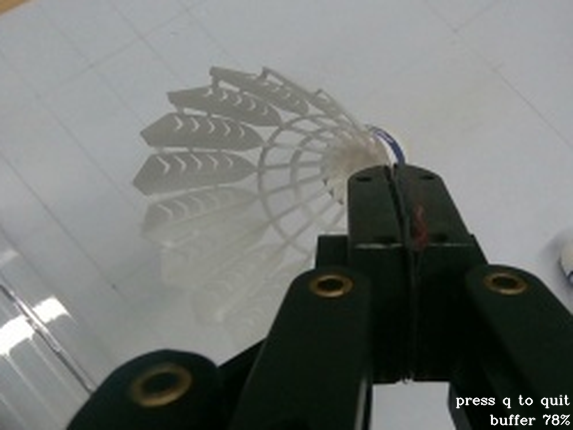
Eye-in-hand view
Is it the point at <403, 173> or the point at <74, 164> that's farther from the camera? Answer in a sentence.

Of the point at <403, 173> and the point at <74, 164>, the camera is farther from the point at <74, 164>.

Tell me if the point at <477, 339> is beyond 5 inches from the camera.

no

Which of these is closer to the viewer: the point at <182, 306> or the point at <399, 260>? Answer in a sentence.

Comparing how far the point at <182, 306> and the point at <399, 260> are from the camera, the nearer is the point at <399, 260>.

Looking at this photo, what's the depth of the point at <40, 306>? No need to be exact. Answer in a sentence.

The camera is separated from the point at <40, 306> by 9 inches.

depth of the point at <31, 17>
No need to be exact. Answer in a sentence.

The point at <31, 17> is at a depth of 11 inches.

